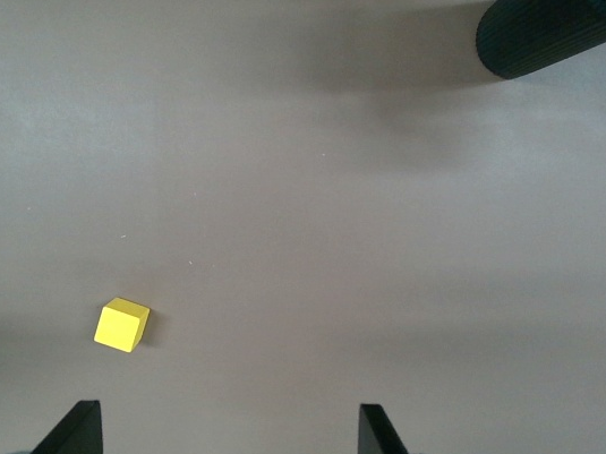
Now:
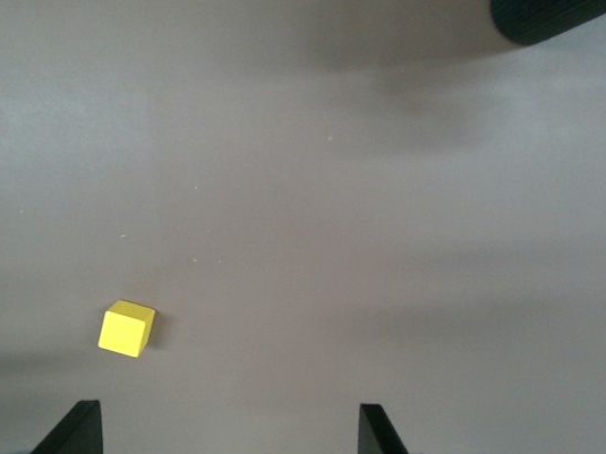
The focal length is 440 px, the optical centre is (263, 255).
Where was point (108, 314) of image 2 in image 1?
[105, 309]
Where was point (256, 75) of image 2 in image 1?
[257, 92]
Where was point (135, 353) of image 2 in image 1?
[128, 349]
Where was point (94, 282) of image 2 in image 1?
[93, 279]
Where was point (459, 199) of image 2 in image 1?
[442, 217]
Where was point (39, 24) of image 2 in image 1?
[57, 35]
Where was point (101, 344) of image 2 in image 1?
[96, 339]
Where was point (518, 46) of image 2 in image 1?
[500, 79]
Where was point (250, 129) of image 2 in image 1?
[249, 142]
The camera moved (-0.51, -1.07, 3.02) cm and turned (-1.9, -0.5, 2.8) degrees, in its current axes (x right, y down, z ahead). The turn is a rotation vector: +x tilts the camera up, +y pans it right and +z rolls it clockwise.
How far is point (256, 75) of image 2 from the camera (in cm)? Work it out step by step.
Same point in image 1: (257, 92)
Lens distortion: small
Without the rotation = (257, 92) rotated by (1.9, 0.5, -2.8) degrees = (252, 76)
Disparity in x = 252 − 256 = -4 px, too small to triangulate
Estimated depth ≈ 51.4 cm
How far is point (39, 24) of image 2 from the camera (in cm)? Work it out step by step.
Same point in image 1: (57, 35)
Lens distortion: small
Without the rotation = (57, 35) rotated by (1.9, 0.5, -2.8) degrees = (47, 28)
Disparity in x = 47 − 39 = 8 px, too small to triangulate
Estimated depth ≈ 50.5 cm
